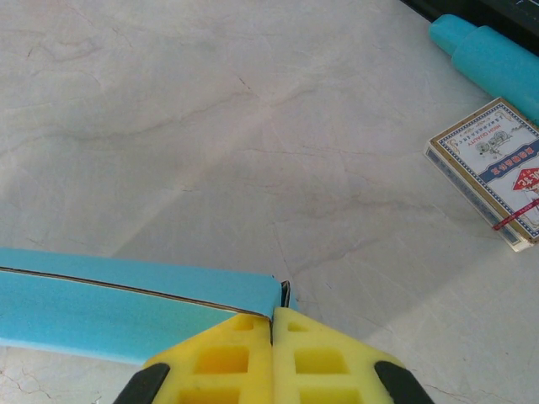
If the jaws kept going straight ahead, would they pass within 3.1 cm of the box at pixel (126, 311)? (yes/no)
No.
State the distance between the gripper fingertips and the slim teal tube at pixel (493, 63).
24.3 cm.
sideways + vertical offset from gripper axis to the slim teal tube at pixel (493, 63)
15.5 cm right; 5.9 cm up.
